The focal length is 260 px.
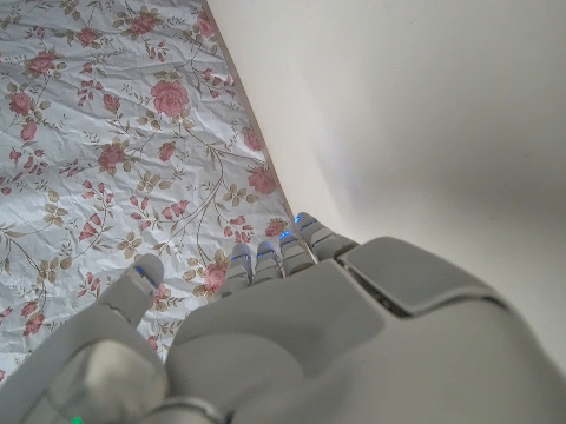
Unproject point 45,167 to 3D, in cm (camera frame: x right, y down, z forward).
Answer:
(-50.6, -8.7, 50.8)

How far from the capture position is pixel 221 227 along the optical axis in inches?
20.42

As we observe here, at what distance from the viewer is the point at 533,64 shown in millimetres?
91

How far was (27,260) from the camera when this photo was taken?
45.9 cm

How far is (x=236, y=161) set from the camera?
56.7 cm

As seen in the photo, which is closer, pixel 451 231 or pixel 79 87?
pixel 451 231

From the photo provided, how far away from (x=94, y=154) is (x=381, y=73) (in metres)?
0.594

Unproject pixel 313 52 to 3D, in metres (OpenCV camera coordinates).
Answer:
(0.021, -0.111, 0.206)

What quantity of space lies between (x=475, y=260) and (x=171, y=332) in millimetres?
469

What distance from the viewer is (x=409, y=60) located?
0.131 m

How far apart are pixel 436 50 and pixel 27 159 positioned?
28.81 inches

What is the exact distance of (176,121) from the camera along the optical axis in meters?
0.571

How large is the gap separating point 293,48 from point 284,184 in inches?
8.45

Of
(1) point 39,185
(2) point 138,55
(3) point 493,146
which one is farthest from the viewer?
(2) point 138,55

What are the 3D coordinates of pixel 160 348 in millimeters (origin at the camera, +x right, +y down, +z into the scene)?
(-220, 225, 446)

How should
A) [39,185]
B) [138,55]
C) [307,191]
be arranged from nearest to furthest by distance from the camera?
[307,191] < [39,185] < [138,55]

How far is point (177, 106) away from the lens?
0.574 m

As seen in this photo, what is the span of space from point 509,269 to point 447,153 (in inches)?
2.03

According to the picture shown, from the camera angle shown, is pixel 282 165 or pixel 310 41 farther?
pixel 282 165

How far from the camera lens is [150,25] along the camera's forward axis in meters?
0.603

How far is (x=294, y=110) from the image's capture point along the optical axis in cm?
28.1

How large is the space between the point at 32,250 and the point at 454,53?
67.5 centimetres

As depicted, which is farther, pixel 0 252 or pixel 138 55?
pixel 138 55
